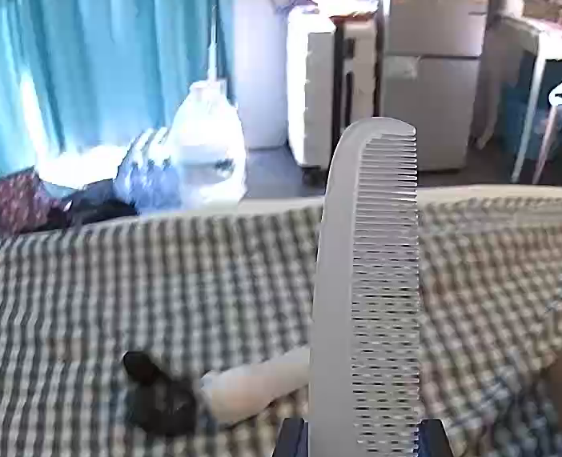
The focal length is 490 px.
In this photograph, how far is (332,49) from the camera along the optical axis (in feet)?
5.425

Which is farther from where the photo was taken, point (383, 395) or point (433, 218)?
point (433, 218)

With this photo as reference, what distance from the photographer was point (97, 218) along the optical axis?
1.718 m

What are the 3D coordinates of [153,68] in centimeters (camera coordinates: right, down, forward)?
(-57.9, -71.9, 207.5)

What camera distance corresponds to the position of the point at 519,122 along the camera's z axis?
196.1cm

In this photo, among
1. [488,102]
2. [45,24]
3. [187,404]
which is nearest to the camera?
[187,404]

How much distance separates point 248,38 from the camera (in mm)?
1994

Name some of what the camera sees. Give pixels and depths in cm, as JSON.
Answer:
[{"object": "checked blanket", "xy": [19, 362], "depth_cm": 45.1}]

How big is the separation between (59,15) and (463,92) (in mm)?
1720

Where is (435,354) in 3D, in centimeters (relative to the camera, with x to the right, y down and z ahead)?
(14.4, 11.6, 43.3)

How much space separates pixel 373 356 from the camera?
122mm

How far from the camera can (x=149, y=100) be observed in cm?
215.9

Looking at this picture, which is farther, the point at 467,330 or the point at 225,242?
the point at 225,242

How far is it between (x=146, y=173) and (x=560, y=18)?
5.856 ft

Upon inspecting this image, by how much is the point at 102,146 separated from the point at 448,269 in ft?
6.747

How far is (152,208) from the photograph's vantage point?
1.755 m

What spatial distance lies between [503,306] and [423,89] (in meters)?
1.473

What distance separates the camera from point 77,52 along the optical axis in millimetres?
1967
